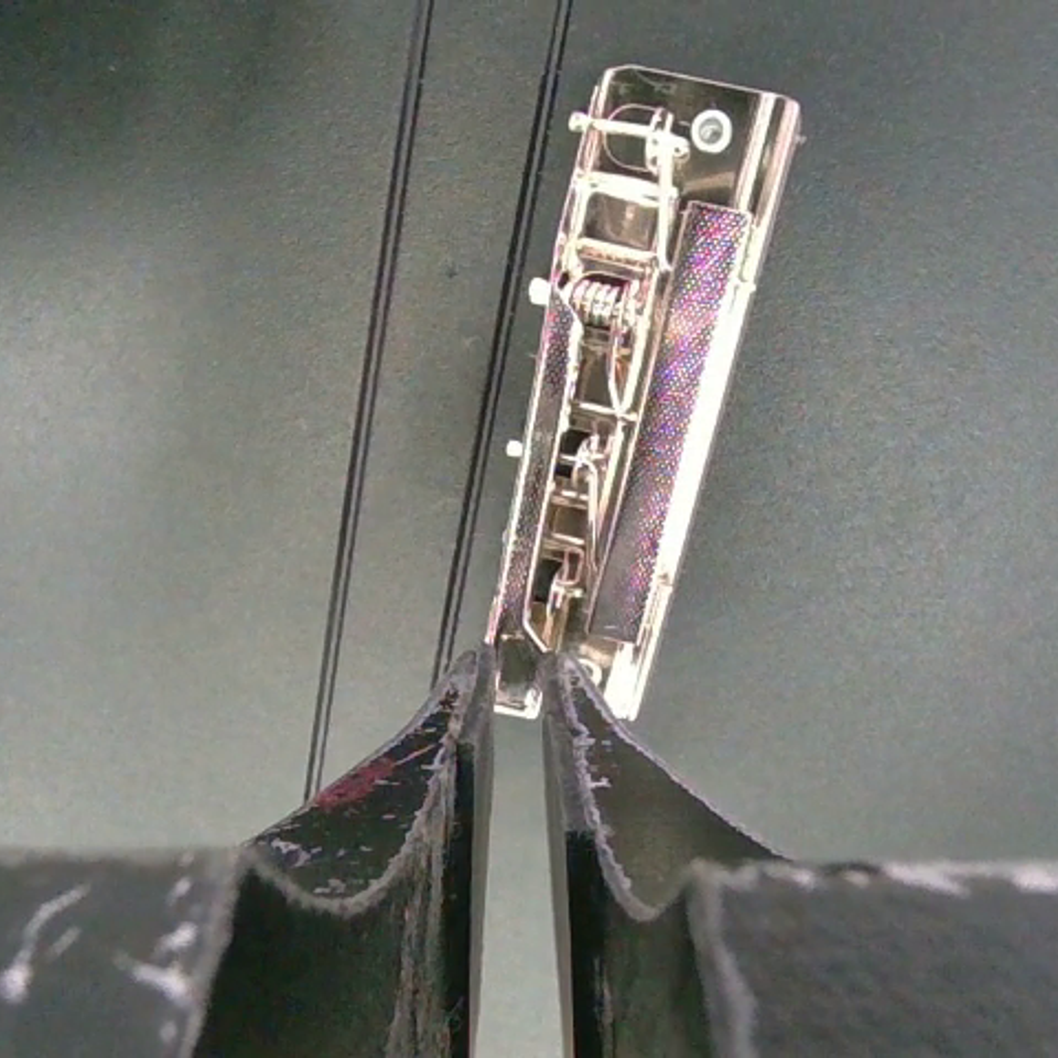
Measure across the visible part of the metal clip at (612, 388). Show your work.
True span ≈ 10.3 cm
Edge pixels: (522, 715), (699, 80)
Span in the image = √((699 - 522)² + (715 - 80)²) = 659 px
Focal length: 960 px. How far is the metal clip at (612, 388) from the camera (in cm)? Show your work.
Distance = focal length × true span / span in the image = 960 × 10.3 / 659 = 15.0 cm
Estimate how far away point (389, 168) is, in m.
0.143
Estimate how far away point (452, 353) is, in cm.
15.0
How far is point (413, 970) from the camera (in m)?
0.063
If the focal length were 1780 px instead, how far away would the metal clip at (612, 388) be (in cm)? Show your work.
Distance = focal length × true span / span in the image = 1780 × 10.3 / 659 = 27.8 cm
